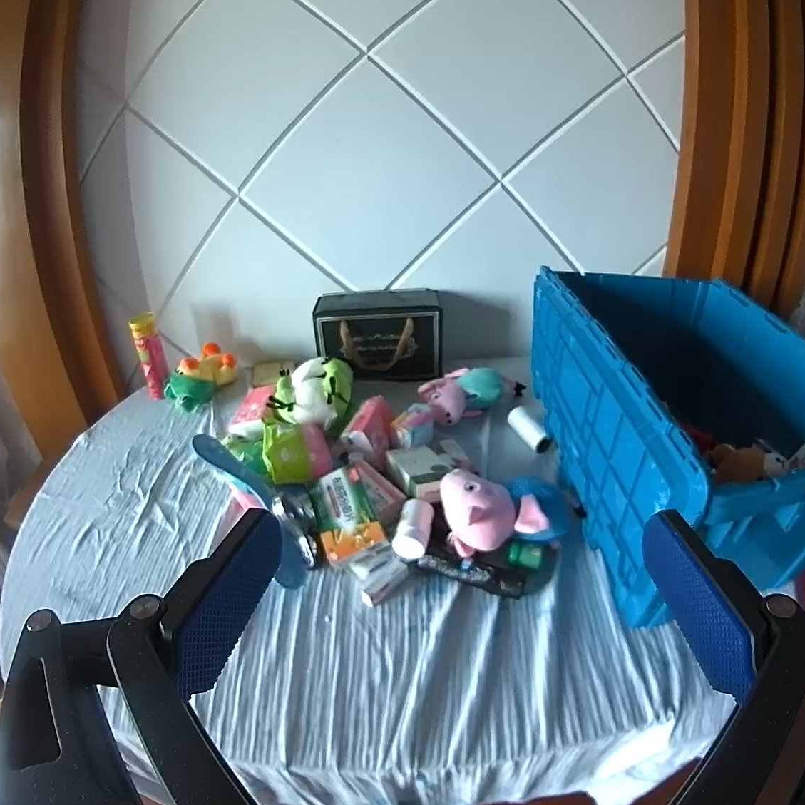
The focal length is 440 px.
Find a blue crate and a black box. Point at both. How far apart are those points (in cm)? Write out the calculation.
Blue crate: pixel (652, 361), depth ≈ 86.6 cm
Black box: pixel (386, 332), depth ≈ 91.3 cm
Offset across the image ≈ 56.1 cm
Depth offset = 91.3 - 86.6 = 4.7 cm
Distance = √(offset across the image² + depth offset²) = √(56.1² + 4.7²) = 56.3 cm
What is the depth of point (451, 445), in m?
0.78
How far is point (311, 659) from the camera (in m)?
0.43
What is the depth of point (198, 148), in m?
0.74
